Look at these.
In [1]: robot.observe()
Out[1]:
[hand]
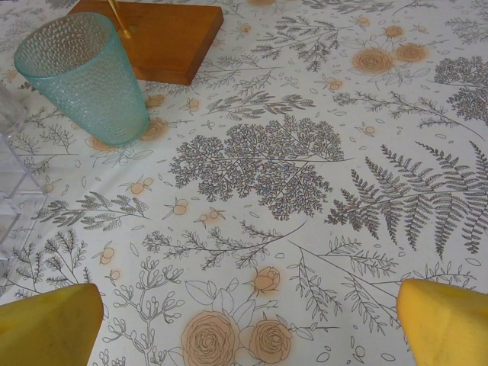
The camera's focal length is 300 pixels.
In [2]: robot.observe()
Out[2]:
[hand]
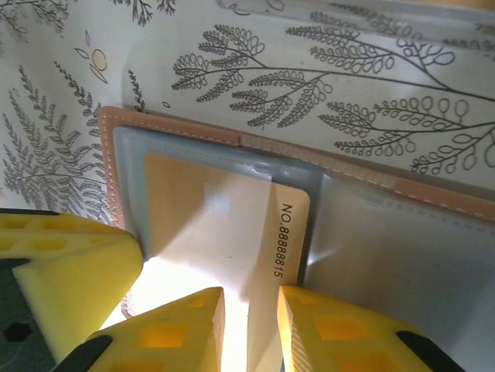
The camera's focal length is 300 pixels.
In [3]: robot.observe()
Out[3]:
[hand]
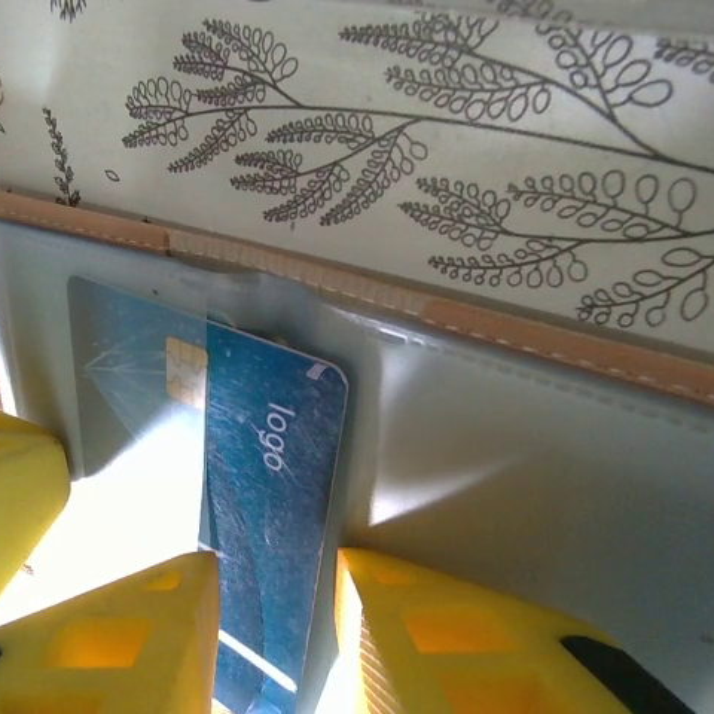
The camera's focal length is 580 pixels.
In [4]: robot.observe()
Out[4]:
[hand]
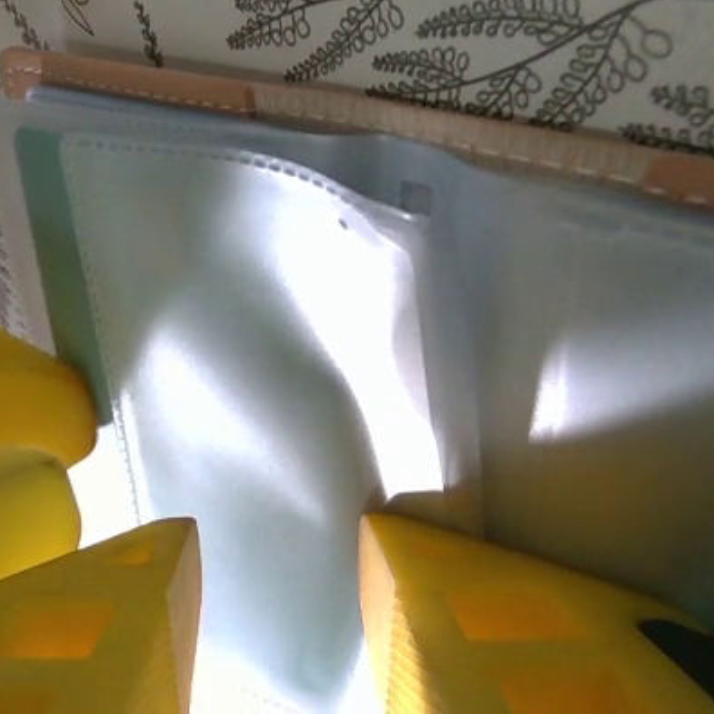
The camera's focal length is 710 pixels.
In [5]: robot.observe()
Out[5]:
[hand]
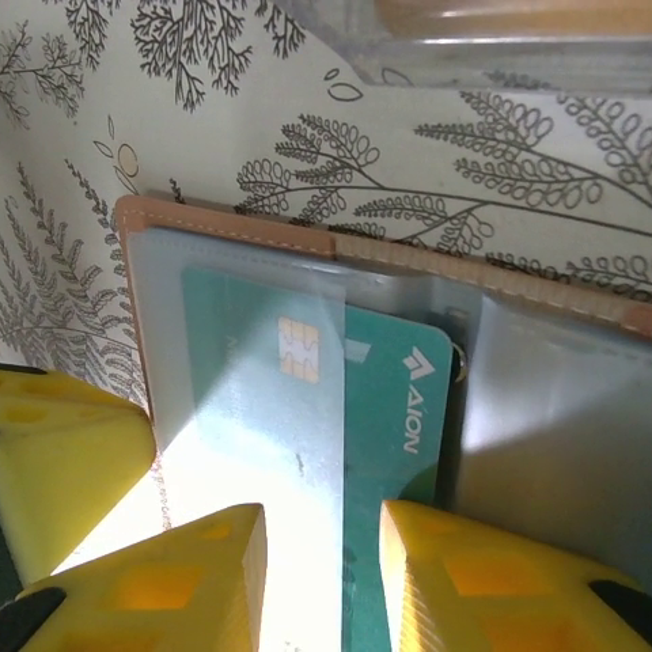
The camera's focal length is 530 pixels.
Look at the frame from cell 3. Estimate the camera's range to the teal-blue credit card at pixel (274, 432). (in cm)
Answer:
9.3
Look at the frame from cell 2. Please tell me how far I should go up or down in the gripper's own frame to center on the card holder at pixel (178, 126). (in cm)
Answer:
up by 4.8
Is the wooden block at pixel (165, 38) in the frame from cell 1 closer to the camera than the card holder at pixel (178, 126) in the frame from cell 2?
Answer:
no
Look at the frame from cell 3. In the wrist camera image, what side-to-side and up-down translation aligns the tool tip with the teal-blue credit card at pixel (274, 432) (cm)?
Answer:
left by 0.1, up by 2.2
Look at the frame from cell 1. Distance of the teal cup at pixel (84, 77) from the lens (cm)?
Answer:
21.1
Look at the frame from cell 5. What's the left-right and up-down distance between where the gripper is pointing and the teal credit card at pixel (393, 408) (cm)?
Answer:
right by 1.1, up by 2.3
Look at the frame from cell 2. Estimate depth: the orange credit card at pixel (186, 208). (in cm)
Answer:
9.9
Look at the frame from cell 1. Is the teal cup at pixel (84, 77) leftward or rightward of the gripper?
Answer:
left
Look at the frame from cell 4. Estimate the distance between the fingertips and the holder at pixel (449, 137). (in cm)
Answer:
5.7
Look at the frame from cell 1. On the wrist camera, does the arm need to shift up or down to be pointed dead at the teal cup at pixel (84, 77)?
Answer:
up
